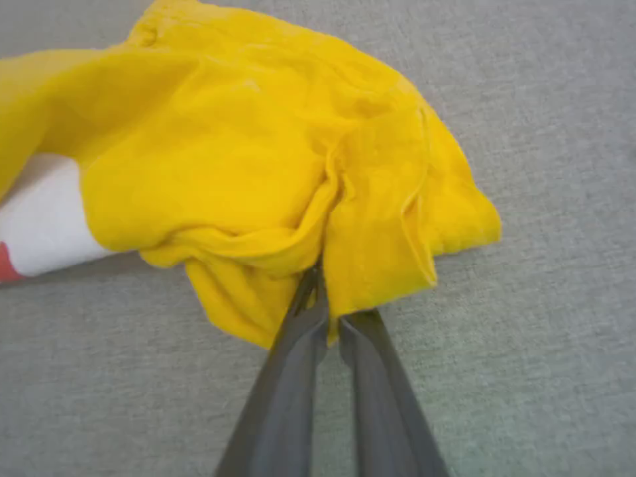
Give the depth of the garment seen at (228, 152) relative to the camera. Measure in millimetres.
96
